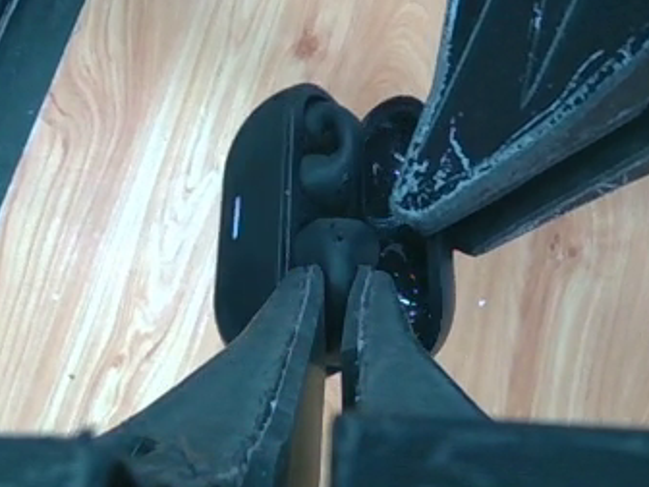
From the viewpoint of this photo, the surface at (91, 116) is 412 mm away.
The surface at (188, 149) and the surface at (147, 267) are 62 mm apart.
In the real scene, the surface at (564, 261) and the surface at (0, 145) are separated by 289 mm, point to point.
